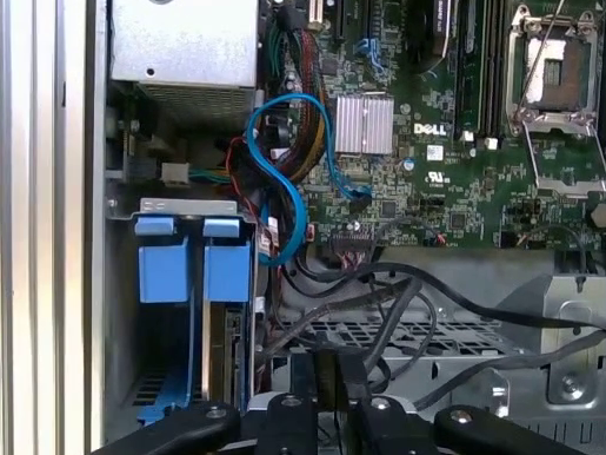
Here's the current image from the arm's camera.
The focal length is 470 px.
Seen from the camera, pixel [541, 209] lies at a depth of 38.2 cm.
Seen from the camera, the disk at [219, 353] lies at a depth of 22.4 cm.
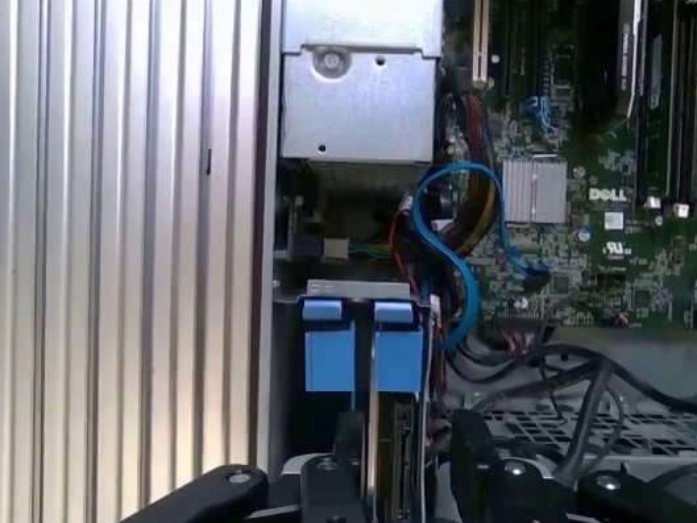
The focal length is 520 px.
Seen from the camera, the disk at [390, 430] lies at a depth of 22.9 cm.
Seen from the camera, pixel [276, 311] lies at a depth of 22.7 cm.
